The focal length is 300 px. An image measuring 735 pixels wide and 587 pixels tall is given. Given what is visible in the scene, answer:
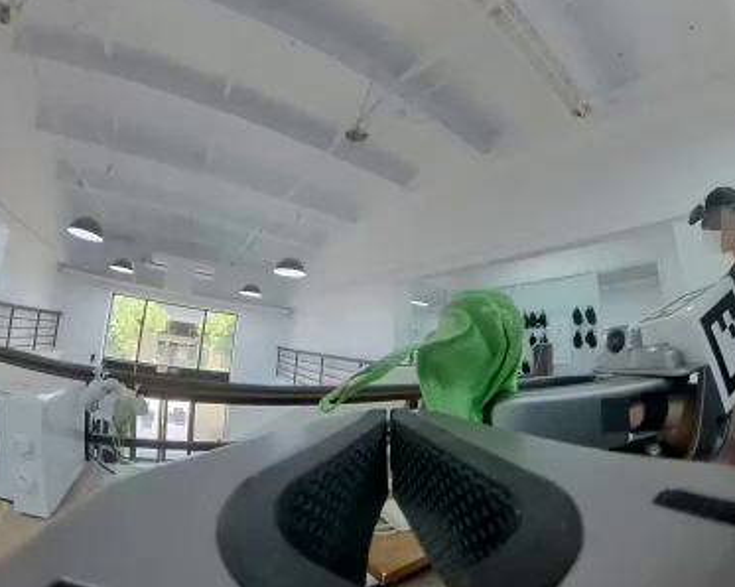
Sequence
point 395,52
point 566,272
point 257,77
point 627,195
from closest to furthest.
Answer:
point 627,195 < point 395,52 < point 257,77 < point 566,272

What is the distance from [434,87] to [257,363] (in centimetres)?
616.2

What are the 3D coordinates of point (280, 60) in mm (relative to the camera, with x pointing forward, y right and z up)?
(2303, -855, 2190)

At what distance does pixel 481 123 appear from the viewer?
284.4 cm

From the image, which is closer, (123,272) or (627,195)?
(627,195)

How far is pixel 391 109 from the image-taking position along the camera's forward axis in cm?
279.4

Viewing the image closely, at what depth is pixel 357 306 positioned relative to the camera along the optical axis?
5.170 meters

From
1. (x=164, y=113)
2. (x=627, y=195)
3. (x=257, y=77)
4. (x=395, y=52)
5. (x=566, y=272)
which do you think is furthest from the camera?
(x=566, y=272)

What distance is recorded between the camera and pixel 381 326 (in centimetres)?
465.6

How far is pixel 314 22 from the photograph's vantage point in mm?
1882

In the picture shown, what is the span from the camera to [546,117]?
248.0 cm

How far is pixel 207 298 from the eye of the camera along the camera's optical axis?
6.093m

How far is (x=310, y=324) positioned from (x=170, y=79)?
15.814ft

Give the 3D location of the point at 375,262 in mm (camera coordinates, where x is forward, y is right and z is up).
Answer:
(4643, 121, 479)

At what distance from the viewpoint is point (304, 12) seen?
5.878 feet

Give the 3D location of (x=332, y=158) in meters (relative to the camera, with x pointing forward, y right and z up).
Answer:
(3.737, -0.489, 1.798)

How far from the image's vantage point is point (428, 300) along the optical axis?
515.1cm

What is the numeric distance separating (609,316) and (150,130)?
6.783 meters

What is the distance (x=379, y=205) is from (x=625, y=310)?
4.049 m

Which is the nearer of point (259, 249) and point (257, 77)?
point (257, 77)

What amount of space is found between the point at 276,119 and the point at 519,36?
8.729ft

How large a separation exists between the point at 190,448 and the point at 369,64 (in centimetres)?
295.3

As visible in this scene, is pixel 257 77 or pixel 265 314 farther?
pixel 265 314
